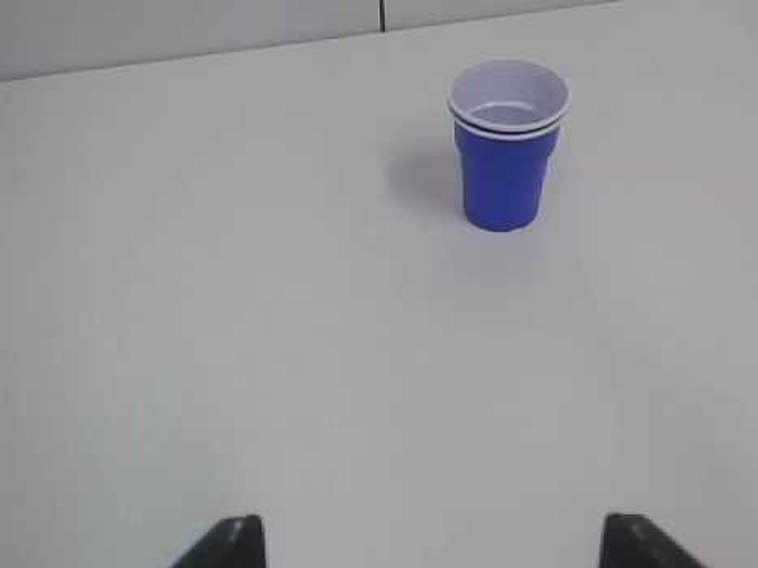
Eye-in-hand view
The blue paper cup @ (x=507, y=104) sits 514 mm from the camera.
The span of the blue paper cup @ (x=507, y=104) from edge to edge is 57 mm.
